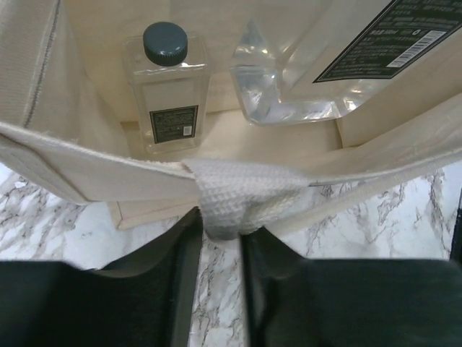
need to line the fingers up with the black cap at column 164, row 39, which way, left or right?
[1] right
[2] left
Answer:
2
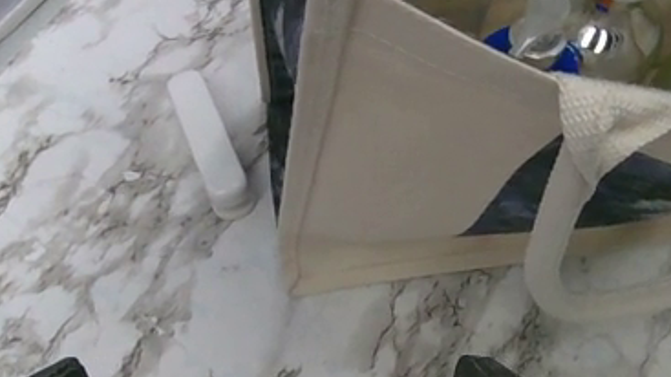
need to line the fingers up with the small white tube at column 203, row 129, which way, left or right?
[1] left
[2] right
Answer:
1
